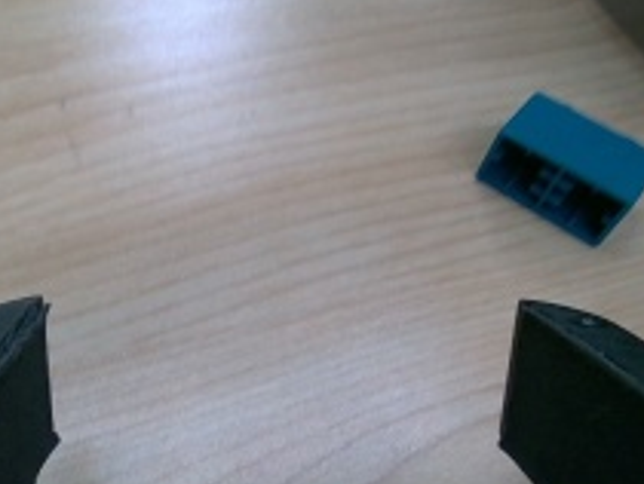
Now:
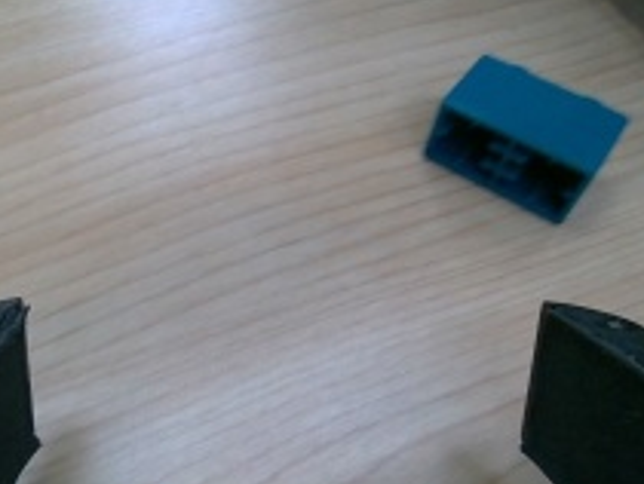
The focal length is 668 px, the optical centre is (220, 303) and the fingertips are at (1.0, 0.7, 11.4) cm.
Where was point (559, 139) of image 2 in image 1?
[603, 171]
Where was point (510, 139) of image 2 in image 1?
[559, 168]
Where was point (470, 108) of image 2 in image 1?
[525, 138]
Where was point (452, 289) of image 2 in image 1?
[500, 296]
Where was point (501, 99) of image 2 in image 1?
[552, 132]
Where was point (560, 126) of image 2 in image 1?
[604, 159]
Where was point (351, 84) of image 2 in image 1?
[412, 109]
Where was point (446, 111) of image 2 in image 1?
[502, 139]
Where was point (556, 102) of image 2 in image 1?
[601, 138]
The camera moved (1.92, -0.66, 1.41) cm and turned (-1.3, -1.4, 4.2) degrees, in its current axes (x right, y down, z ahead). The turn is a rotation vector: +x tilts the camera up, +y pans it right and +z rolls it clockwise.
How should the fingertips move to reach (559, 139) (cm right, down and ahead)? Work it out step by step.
In image 1: (603, 171)
Lens distortion: small
With the camera's turn undone = (603, 171) rotated by (1.3, 1.4, -4.2) degrees = (616, 124)
Disparity in x = 616 - 559 = 57 px
Pixels from centre = 616 - 220 = 396 px
Depth = (focal length × move right - pixels from centre × move ahead) / disparity = (668 × 1.92 - 396 × 1.41) / 57 = (1282.56 - 558.36) / 57 = 724.2 / 57 = 12.7 cm
Right of the camera = (x - centre x) × depth / focal length = (559 - 220) × 12.7 / 668 = 6.4 cm
Down from the camera = (y - centre y) × depth / focal length = (139 - 303) × 12.7 / 668 = -3.1 cm
Offset = (right, down, depth) - fingertips = (6.4, -3.1, 12.7) - (1.0, 0.7, 11.4) = (5.4, -3.8, 1.3) cm
Between the fingers? no
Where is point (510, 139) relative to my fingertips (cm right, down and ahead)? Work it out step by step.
In image 1: (559, 168)
Lens distortion: small
With the camera's turn undone = (559, 168) rotated by (1.3, 1.4, -4.2) degrees = (570, 125)
Disparity in x = 570 - 510 = 60 px
Pixels from centre = 570 - 220 = 350 px
Depth = (focal length × move right - pixels from centre × move ahead) / disparity = (668 × 1.92 - 350 × 1.41) / 60 = (1282.56 - 493.5) / 60 = 789.06 / 60 = 13.2 cm
Right of the camera = (x - centre x) × depth / focal length = (510 - 220) × 13.2 / 668 = 5.7 cm
Down from the camera = (y - centre y) × depth / focal length = (139 - 303) × 13.2 / 668 = -3.2 cm
Offset = (right, down, depth) - fingertips = (5.7, -3.2, 13.2) - (1.0, 0.7, 11.4) = (4.7, -3.9, 1.8) cm
Between the fingers? no
